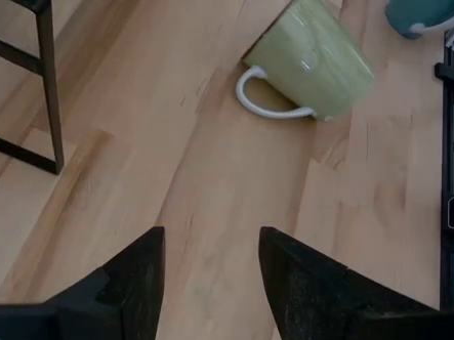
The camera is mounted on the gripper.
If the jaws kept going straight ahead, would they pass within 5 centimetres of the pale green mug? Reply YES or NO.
NO
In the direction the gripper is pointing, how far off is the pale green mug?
26 centimetres
